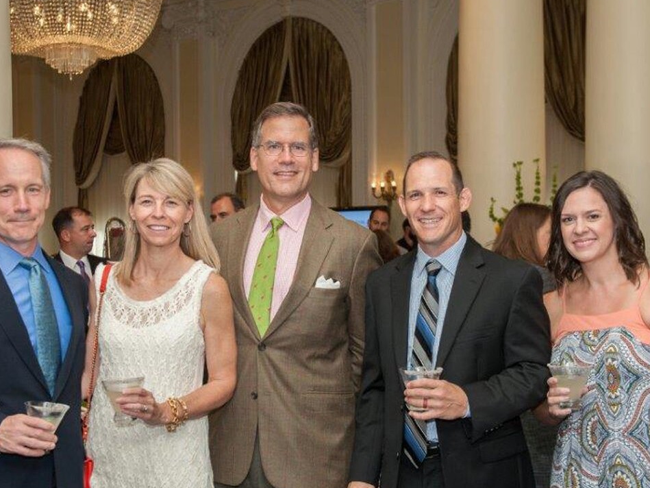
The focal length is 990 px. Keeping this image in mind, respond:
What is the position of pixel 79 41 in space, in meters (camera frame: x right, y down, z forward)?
(-2.39, -1.96, 9.61)

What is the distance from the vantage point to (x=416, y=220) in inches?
117

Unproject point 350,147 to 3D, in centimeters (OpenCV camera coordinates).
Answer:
(34, -131, 1351)

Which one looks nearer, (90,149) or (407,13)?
(407,13)

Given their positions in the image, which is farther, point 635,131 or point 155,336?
point 635,131

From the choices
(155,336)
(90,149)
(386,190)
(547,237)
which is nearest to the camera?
(155,336)

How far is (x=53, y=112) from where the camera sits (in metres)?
17.1

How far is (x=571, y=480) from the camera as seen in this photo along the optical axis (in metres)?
2.92

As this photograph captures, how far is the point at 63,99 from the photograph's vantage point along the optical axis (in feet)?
56.1

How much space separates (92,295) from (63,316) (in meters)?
0.31

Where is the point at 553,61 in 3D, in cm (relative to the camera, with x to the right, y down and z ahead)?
(264, -211, 1161)

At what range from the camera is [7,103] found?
128 inches

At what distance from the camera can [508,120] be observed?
734 centimetres

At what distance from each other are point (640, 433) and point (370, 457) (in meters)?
0.78

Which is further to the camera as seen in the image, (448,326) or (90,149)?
(90,149)

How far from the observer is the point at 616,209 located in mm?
2967

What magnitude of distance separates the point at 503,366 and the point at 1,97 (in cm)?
180

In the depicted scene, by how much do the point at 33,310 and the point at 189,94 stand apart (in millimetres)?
13253

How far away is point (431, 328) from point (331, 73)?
11131 mm

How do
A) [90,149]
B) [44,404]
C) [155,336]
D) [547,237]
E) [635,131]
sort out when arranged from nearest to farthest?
[44,404], [155,336], [547,237], [635,131], [90,149]

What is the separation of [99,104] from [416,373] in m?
14.8

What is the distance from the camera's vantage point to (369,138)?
13168 millimetres

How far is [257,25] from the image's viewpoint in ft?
48.2
